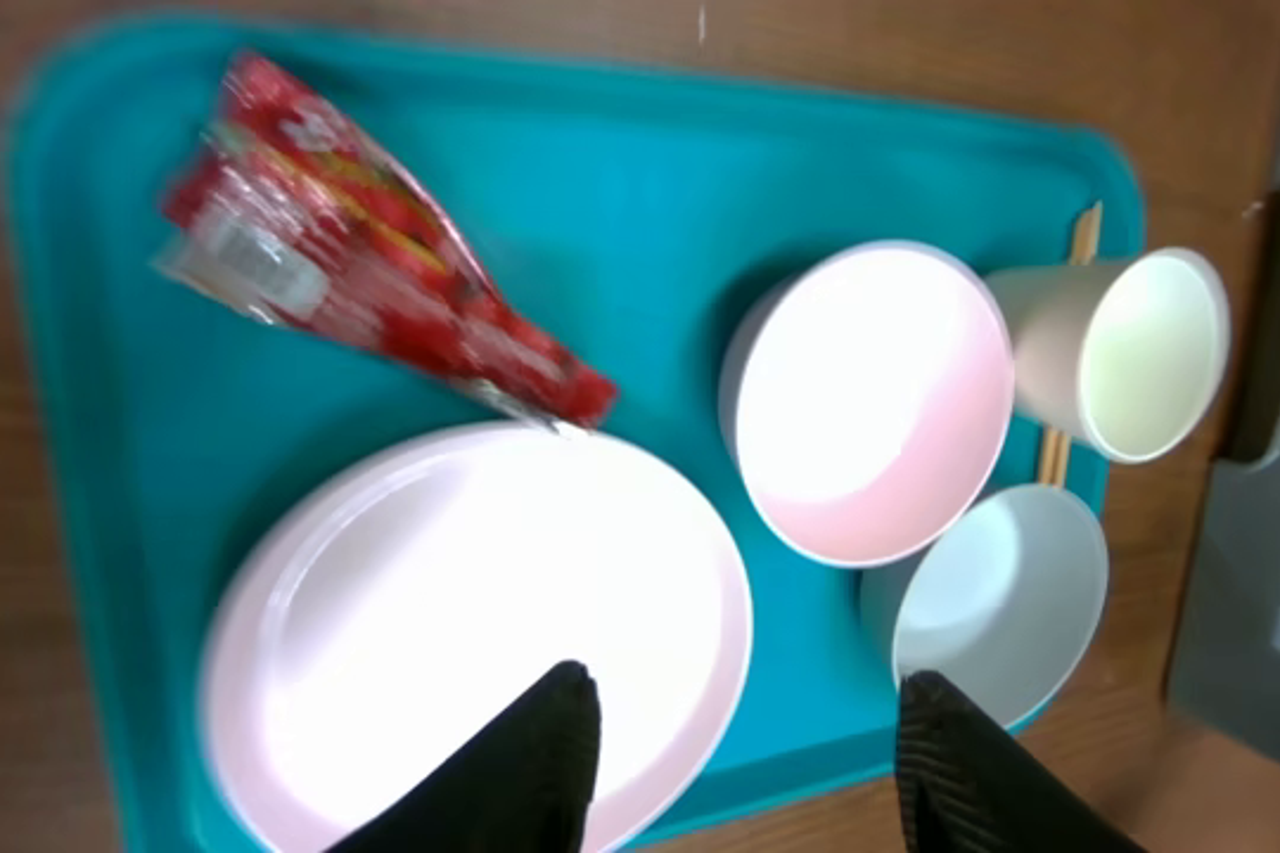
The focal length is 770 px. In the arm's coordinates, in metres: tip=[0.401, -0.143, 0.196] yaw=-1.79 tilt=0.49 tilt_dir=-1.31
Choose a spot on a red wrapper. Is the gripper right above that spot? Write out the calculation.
Red wrapper: at (325, 247)
Where the gripper would land: (518, 413)
Gap right in the image ≈ -0.051 m
Gap up in the image ≈ 0.053 m
Image right, in the arm's axes = (cos(yaw), sin(yaw)) = (cos(-1.79), sin(-1.79)) = (-0.217, -0.976)
Image up, in the arm's axes = (-sin(yaw), cos(yaw)) = (0.976, -0.217)
Move = gap right · image right + gap up · image up = -0.051 · (-0.217, -0.976) + 0.053 · (0.976, -0.217) = (0.063, 0.038) m
New position = tip + move = (0.401, -0.143) + (0.063, 0.038) = (0.464, -0.105) m
Length of the move = √(0.063² + 0.038²) = 0.074 m
Lined up (within 0.02 m)? 0.074 ≥ 0.02, so no
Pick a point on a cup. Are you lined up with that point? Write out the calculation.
Cup: at (1115, 323)
Where the gripper would land: (518, 413)
Gap right in the image ≈ 0.206 m
Gap up in the image ≈ 0.027 m
Image right, in the arm's axes = (cos(yaw), sin(yaw)) = (cos(-1.79), sin(-1.79)) = (-0.217, -0.976)
Image up, in the arm's axes = (-sin(yaw), cos(yaw)) = (0.976, -0.217)
Move = gap right · image right + gap up · image up = 0.206 · (-0.217, -0.976) + 0.027 · (0.976, -0.217) = (-0.018, -0.207) m
New position = tip + move = (0.401, -0.143) + (-0.018, -0.207) = (0.383, -0.350) m
Length of the move = √((-0.018)² + (-0.207)²) = 0.208 m
Lined up (within 0.02 m)? 0.208 ≥ 0.02, so no
